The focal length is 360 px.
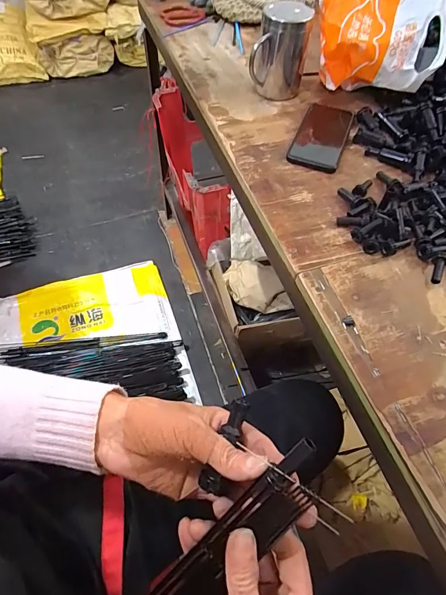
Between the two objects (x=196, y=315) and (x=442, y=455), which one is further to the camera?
(x=196, y=315)

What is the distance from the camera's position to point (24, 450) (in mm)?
286

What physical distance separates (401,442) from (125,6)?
84.63 inches

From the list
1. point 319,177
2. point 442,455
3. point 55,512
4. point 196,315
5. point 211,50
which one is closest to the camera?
point 442,455

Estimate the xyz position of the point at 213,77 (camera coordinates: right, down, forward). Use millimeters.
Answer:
(-18, -398, 635)

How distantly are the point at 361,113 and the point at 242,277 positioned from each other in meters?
0.494

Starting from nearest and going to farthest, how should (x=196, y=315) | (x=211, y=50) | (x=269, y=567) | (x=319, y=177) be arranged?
1. (x=269, y=567)
2. (x=319, y=177)
3. (x=211, y=50)
4. (x=196, y=315)

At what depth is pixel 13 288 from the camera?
122.1 centimetres

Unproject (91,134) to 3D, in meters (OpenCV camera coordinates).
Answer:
(-0.606, -0.757, 1.624)

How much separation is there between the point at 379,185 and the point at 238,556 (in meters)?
0.473

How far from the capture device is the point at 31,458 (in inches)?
11.47

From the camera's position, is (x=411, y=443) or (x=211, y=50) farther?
(x=211, y=50)

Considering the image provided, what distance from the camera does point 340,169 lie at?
516mm

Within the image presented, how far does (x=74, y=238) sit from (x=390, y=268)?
1192 mm

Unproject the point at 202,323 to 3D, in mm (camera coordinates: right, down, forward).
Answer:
(-69, 83, 1209)

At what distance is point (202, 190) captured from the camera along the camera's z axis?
0.832m

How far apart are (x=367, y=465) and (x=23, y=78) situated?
2260 millimetres

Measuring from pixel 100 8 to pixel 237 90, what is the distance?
1.602 meters

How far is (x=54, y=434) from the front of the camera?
0.278 m

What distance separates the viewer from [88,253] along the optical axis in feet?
4.346

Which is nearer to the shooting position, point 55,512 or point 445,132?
point 55,512

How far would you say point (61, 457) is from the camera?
11.07 inches

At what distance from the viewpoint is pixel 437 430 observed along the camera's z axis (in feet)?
1.070
